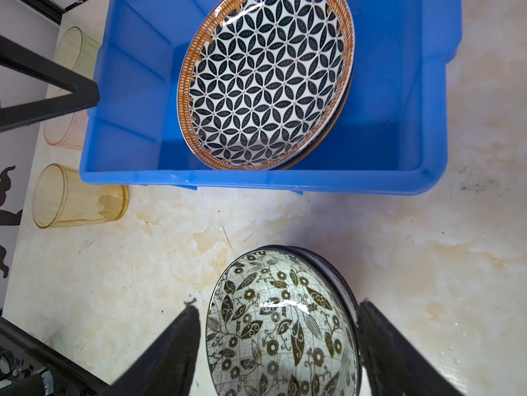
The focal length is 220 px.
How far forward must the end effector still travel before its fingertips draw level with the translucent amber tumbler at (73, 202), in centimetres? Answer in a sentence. Depth-wise, along the approach, the translucent amber tumbler at (73, 202) lies in front of the fingers by 19.8 cm.
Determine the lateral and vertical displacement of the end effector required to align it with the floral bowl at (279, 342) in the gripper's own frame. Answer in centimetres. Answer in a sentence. To line the gripper up with the floral bowl at (279, 342) in its own frame, it should move 0.3 cm to the right and 11.4 cm down.
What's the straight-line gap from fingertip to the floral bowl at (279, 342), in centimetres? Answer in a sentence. Distance from the claw tips to the floral bowl at (279, 342) is estimated at 12.7 cm.
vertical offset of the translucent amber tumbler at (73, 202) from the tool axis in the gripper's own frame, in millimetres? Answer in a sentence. In gripper coordinates, the vertical correction needed to align with the translucent amber tumbler at (73, 202) is 63 mm down.
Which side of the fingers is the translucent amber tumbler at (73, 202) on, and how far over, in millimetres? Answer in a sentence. The arm's lateral step to align the jaws with the translucent amber tumbler at (73, 202) is 271 mm to the left.
